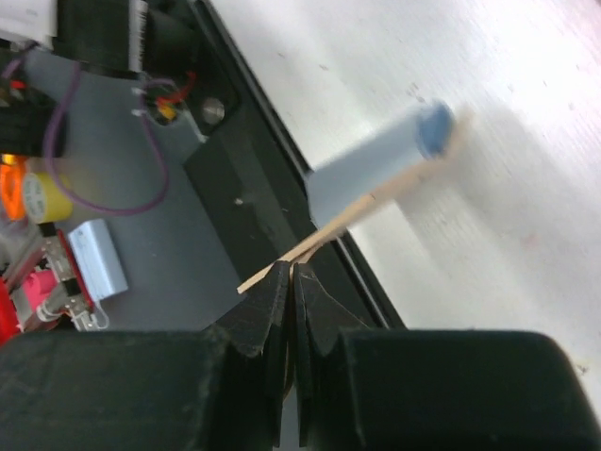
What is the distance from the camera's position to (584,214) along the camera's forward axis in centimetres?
25.6

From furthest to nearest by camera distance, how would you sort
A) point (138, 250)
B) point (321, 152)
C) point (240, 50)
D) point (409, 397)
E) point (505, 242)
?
point (138, 250), point (240, 50), point (321, 152), point (505, 242), point (409, 397)

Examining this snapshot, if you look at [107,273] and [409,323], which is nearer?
[409,323]

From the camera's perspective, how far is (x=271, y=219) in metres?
0.405

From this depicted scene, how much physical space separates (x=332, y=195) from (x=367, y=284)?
0.546 ft

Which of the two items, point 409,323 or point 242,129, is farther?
point 242,129

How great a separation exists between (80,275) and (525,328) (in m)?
0.643

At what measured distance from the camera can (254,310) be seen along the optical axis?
92mm

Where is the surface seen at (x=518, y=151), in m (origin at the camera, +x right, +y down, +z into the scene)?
(0.160, -0.054, 0.271)

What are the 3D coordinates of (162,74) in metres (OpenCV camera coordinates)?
(-0.151, -0.166, 0.403)

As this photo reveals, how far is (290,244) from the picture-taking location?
39.7 cm

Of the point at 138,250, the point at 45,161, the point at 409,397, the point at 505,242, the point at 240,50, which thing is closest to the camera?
the point at 409,397

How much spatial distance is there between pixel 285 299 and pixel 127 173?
502 mm

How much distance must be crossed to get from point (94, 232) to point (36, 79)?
311mm

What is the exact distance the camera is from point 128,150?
0.526 meters

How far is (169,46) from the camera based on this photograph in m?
0.376

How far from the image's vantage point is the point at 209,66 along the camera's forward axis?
410 millimetres

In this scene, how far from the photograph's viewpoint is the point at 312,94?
35.5cm

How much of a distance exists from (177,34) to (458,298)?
1.230 ft

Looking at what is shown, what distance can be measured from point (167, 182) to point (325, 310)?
443mm

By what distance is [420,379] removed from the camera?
0.102 ft

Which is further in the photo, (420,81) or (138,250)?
(138,250)

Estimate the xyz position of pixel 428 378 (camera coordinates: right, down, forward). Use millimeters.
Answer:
(11, 13, 31)
